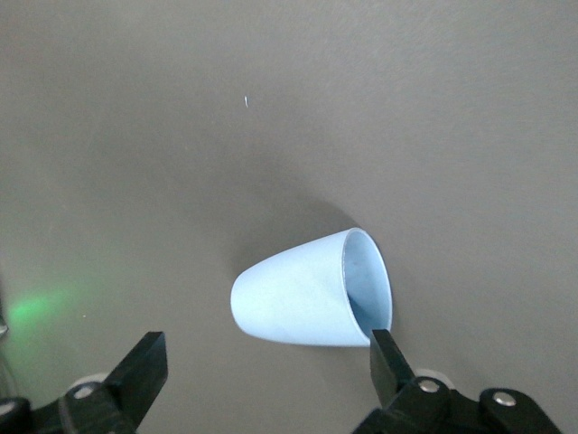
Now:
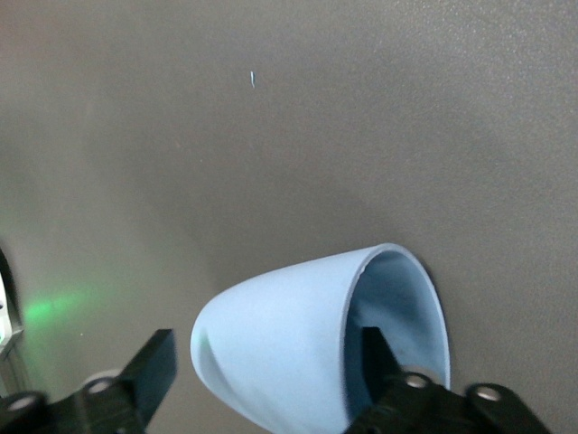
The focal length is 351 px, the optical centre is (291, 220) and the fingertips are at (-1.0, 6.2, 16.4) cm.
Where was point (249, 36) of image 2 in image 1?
[244, 72]
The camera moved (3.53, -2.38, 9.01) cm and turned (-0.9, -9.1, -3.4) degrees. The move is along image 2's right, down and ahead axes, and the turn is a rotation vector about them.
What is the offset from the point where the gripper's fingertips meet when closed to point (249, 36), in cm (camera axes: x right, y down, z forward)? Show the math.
Same point in image 1: (244, 72)
Lens distortion: small
With the camera's turn undone = (244, 72) rotated by (0.9, 9.1, 3.4) degrees = (309, 66)
Disparity in x = 309 − 249 = 60 px
Pixels from centre = 309 − 291 = 18 px
Depth = (focal length × move right − pixels from centre × move ahead) / disparity = (351 × 3.53 − 18 × 9.01) / 60 = (1239.03 − 162.18) / 60 = 1076.85 / 60 = 17.9 cm
Right of the camera = (x − centre x) × depth / focal length = (249 − 291) × 17.9 / 351 = -2.1 cm
Down from the camera = (y − centre y) × depth / focal length = (36 − 220) × 17.9 / 351 = -9.4 cm
Offset = (right, down, depth) − fingertips = (-2.1, -9.4, 17.9) − (-1.0, 6.2, 16.4) = (-1.1, -15.6, 1.5) cm
Would the fingertips close on that exact spot? no
